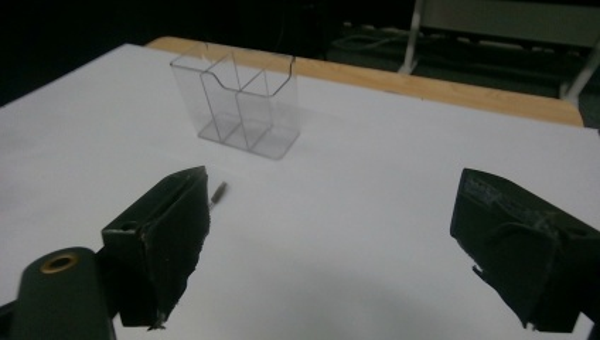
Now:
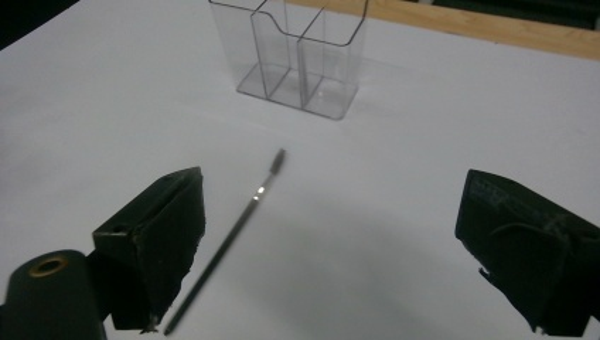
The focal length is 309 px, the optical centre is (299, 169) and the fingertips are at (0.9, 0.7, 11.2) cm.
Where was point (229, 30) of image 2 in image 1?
[187, 87]
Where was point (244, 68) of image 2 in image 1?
[204, 118]
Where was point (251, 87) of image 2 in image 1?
[210, 133]
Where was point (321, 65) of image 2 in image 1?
[270, 116]
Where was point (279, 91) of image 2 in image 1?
[233, 136]
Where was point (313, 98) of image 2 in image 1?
[260, 142]
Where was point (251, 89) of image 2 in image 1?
[210, 135]
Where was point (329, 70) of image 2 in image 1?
[277, 120]
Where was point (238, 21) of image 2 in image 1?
[192, 80]
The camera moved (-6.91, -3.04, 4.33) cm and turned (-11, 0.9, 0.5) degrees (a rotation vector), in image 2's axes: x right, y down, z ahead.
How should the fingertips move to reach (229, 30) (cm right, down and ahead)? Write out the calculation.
Same point in image 1: (187, 87)
Lens distortion: small
Without the rotation = (187, 87) rotated by (11, -0.9, -0.5) degrees = (172, 20)
Parallax in x = 172 − 229 = -57 px
Pixels from centre = 172 − 299 = -127 px
Depth = (focal length × move right − pixels from centre × move ahead) ÷ parallax = (309 × (-6.91) − (-127) × 4.33) ÷ (-57) = (-2135.19 − (-549.91)) ÷ (-57) = -1585.28 ÷ (-57) = 27.8 cm
Right of the camera ≈ -6.3 cm
Down from the camera ≈ -12.7 cm
Offset = (right, down, depth) − fingertips = (-6.3, -12.7, 27.8) − (0.9, 0.7, 11.2) = (-7.2, -13.4, 16.6) cm
If I closed now, would that point be between the fingertips? no
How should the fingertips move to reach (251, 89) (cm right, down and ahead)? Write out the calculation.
Same point in image 1: (210, 135)
Lens distortion: small
Without the rotation = (210, 135) rotated by (11, -0.9, -0.5) degrees = (200, 73)
Parallax in x = 200 − 251 = -51 px
Pixels from centre = 200 − 299 = -99 px
Depth = (focal length × move right − pixels from centre × move ahead) ÷ parallax = (309 × (-6.91) − (-99) × 4.33) ÷ (-51) = (-2135.19 − (-428.67)) ÷ (-51) = -1706.52 ÷ (-51) = 33.5 cm
Right of the camera = (x − centre x) × depth ÷ focal length = (251 − 299) × 33.5 ÷ 309 = -5.2 cm
Down from the camera = (y − centre y) × depth ÷ focal length = (89 − 169) × 33.5 ÷ 309 = -8.7 cm
Offset = (right, down, depth) − fingertips = (-5.2, -8.7, 33.5) − (0.9, 0.7, 11.2) = (-6.1, -9.4, 22.3) cm
If I closed now, would that point be between the fingertips? no
